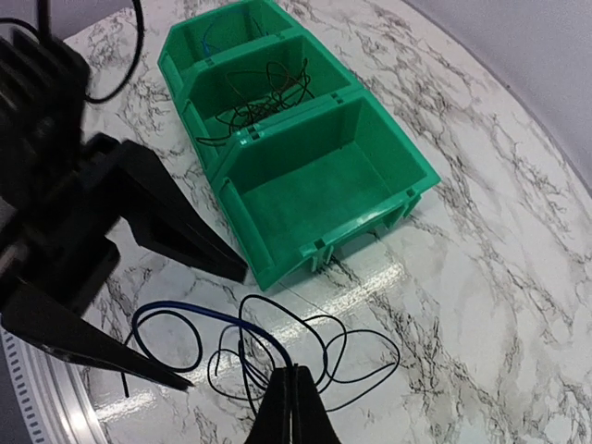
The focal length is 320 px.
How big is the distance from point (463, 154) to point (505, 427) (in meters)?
0.33

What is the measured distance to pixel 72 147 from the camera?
116mm

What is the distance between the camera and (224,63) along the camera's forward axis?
320mm

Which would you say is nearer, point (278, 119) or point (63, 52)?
point (63, 52)

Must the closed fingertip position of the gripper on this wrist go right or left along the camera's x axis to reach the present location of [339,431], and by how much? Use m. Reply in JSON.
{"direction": "right", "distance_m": 0.047}

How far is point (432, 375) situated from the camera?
0.865ft

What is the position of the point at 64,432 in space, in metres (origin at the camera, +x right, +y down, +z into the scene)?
(-0.258, 0.245, 0.246)

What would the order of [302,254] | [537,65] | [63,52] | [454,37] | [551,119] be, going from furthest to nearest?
[454,37] > [551,119] > [537,65] > [302,254] > [63,52]

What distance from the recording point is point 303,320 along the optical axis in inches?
11.49

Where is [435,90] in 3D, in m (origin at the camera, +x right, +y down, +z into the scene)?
(0.210, -0.184, 0.398)

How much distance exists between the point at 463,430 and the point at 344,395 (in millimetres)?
135

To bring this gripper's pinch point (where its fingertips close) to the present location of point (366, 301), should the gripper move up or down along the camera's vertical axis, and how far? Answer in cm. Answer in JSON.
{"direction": "down", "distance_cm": 2.7}

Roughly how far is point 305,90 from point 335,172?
0.10 meters

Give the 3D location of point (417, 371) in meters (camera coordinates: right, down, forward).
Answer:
(0.124, 0.146, 0.267)

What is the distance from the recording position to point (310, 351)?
28.0 cm

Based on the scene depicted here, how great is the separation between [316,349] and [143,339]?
6.86 inches

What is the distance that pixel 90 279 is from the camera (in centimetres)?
14.5

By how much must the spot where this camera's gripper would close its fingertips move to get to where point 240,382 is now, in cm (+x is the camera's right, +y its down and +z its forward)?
(-4.6, 10.1, 17.7)

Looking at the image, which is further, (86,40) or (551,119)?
(86,40)

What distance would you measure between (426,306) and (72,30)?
0.91 metres

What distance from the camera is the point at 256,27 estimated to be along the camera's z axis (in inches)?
16.34

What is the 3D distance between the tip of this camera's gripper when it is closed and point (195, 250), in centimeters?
9.0

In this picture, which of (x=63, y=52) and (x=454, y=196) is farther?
(x=454, y=196)

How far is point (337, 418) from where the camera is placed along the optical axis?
0.25 m

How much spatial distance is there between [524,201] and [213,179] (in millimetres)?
373

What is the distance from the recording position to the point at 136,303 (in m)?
0.30

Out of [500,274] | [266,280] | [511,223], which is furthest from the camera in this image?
[511,223]
